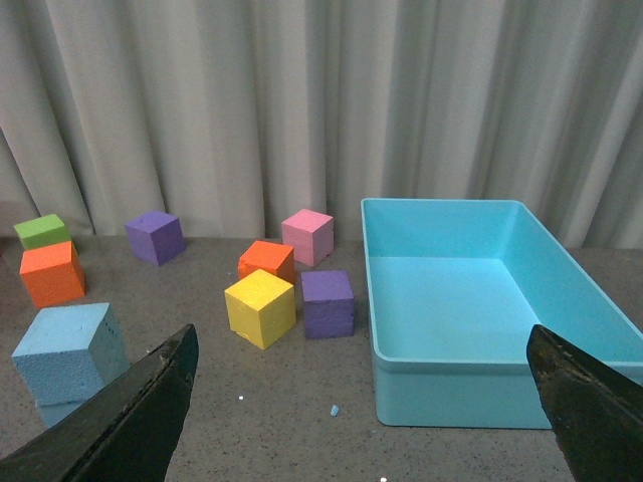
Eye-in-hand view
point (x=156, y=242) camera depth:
61.7 cm
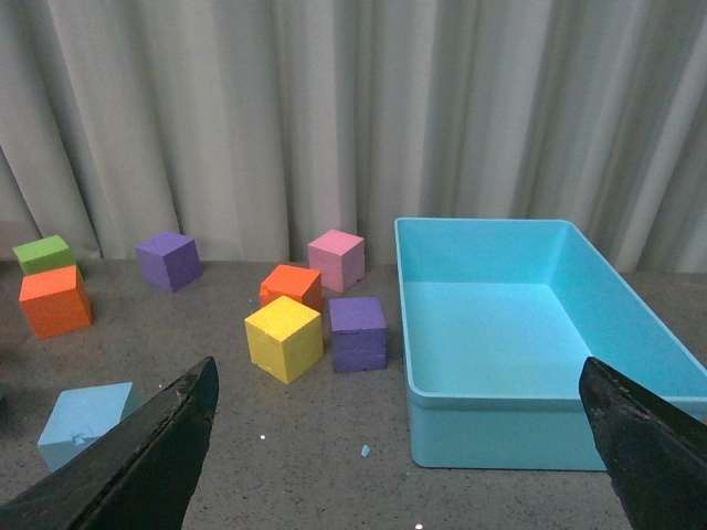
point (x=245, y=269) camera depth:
68.7 cm
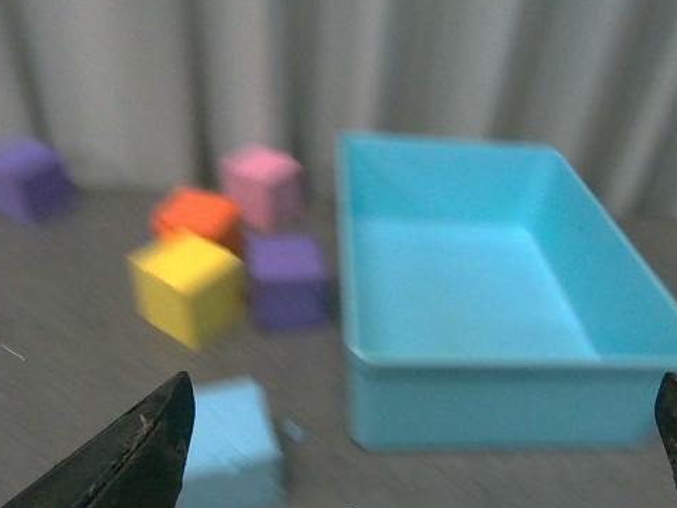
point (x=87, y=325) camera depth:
47.3 cm
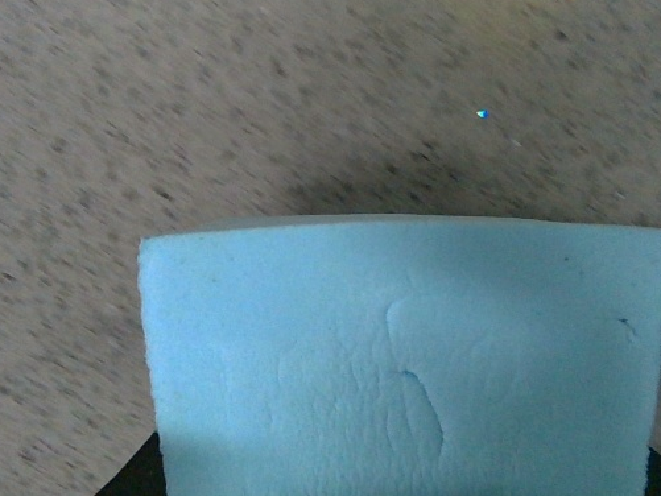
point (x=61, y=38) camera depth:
15.0 cm
